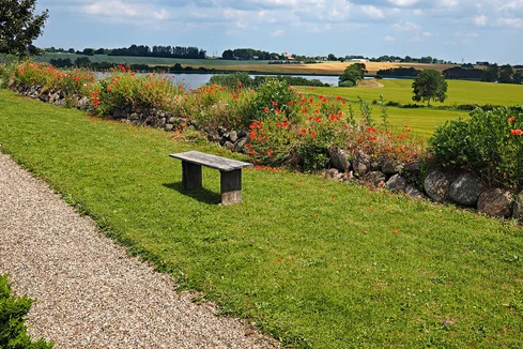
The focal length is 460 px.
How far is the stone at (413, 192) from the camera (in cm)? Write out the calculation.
Edges: (404, 189), (423, 197)
Real span ≈ 37.2 cm
Span in the image = √((423 - 404)² + (197 - 189)²) = 21 px
Distance from the camera = focal length × real span / span in the image = 460 × 37.2 / 21 = 814.9 cm
